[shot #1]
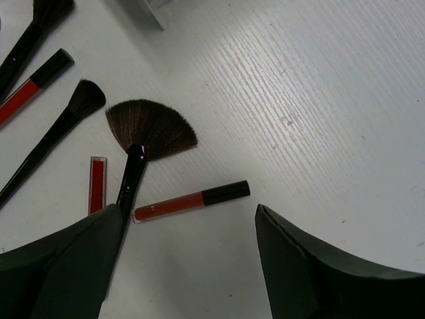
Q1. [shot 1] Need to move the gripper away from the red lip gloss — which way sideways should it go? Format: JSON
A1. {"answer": "right"}

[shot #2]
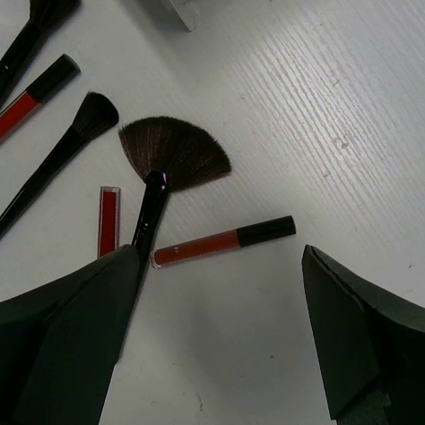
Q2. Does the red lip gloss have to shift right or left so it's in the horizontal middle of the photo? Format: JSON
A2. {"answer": "right"}

